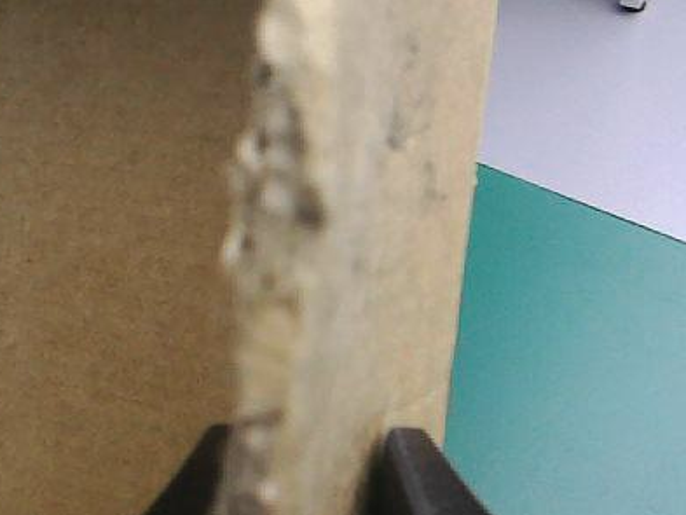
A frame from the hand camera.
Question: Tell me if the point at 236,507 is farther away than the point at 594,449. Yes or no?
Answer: no

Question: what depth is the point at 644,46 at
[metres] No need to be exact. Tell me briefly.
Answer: Around 2.05 metres.

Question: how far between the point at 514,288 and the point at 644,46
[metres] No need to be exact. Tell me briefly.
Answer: roughly 1.62 metres

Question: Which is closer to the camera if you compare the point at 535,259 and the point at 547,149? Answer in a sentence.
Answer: I'd say the point at 535,259.

